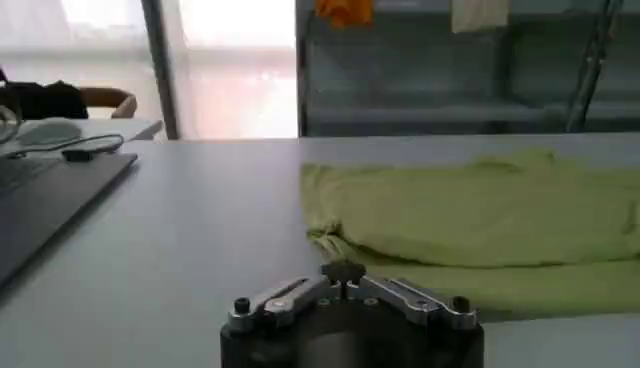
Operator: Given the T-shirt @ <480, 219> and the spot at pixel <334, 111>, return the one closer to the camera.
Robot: The T-shirt @ <480, 219> is the nearer one.
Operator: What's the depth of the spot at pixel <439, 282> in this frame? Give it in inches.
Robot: 10.5 inches, roughly.
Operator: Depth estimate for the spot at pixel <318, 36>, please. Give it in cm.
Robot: Its depth is about 142.0 centimeters.
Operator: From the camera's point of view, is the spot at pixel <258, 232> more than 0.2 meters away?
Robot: Yes
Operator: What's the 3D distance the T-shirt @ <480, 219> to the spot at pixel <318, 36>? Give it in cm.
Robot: Roughly 127.8 centimeters in a straight line.
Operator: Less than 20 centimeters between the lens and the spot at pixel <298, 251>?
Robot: No
